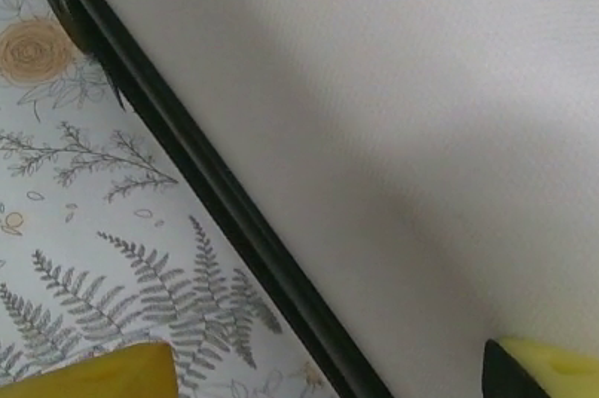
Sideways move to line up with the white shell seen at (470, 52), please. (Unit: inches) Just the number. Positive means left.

-0.7

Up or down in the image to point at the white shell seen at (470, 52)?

up

